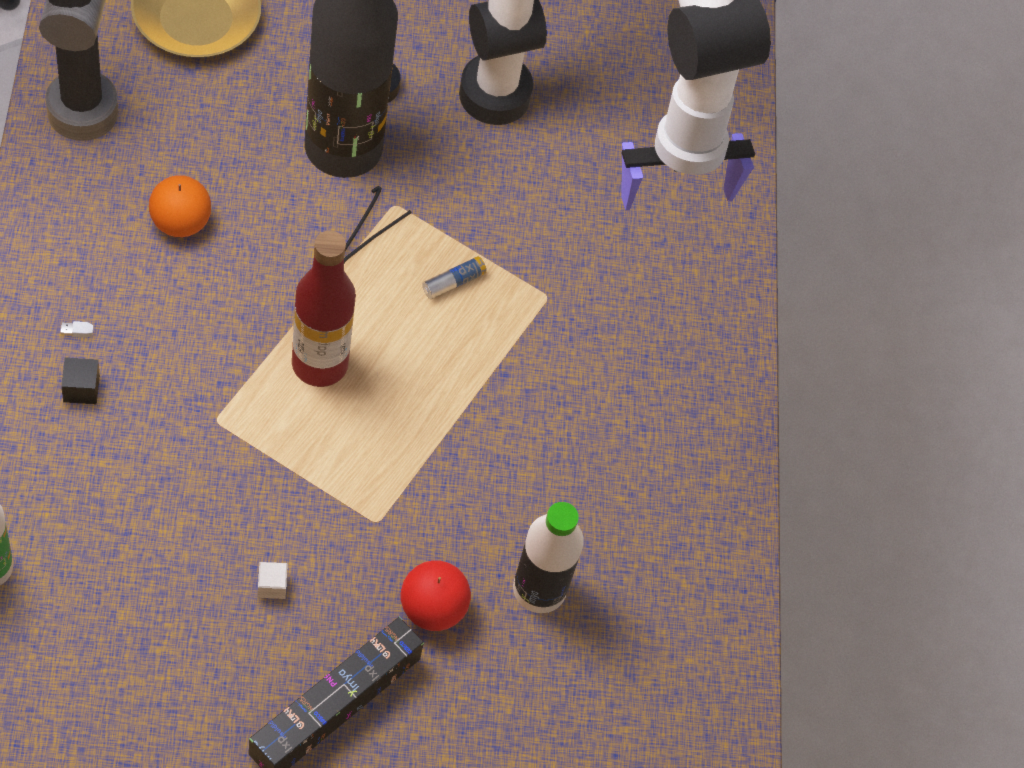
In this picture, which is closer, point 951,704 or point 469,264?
point 469,264

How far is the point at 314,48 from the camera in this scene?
2.27m

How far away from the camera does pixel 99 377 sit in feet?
7.43

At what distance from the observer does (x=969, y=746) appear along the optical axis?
3.05 meters

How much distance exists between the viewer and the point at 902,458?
3268 mm

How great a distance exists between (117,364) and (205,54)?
0.40 metres

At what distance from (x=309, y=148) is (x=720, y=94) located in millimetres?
663

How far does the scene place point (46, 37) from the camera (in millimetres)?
2261

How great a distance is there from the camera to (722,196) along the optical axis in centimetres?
247.4

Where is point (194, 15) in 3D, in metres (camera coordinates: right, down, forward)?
(-0.365, -0.423, 2.505)

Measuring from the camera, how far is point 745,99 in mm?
2546

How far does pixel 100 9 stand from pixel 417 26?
1.389 feet

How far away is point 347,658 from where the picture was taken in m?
2.10

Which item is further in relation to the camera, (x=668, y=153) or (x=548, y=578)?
(x=548, y=578)

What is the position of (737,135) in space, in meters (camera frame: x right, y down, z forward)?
(0.207, -0.229, 2.007)

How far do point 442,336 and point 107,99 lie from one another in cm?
45.6

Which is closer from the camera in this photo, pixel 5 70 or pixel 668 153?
pixel 668 153
